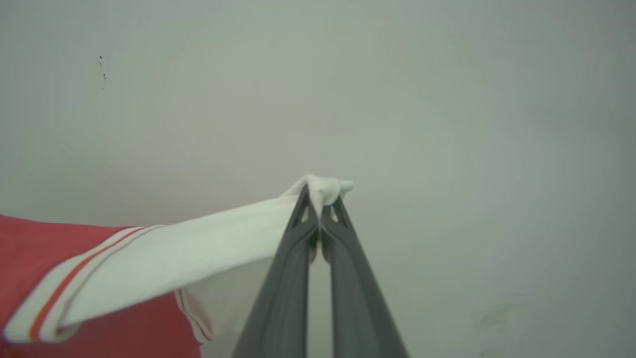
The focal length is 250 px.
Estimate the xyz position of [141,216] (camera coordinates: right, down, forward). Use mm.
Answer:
(-296, 69, 402)

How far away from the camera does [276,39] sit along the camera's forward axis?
1.046ft

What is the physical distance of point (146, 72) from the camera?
34.0cm

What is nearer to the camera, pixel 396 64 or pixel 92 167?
pixel 396 64

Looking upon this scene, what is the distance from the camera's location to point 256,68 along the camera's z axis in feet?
1.08

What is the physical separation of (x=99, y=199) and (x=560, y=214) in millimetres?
747

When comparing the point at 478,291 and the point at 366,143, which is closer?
the point at 366,143

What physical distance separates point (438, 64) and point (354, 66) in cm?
11.1

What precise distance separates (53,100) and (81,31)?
12.1 centimetres

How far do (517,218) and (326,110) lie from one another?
0.34 metres

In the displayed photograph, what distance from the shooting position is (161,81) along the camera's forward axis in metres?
0.34

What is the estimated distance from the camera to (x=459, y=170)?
352 millimetres

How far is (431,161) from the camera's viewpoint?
1.150 ft

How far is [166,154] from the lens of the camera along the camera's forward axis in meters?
0.37

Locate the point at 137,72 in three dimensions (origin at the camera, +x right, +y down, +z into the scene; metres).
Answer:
(-0.258, -0.148, 0.341)

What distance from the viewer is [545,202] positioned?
1.169 feet
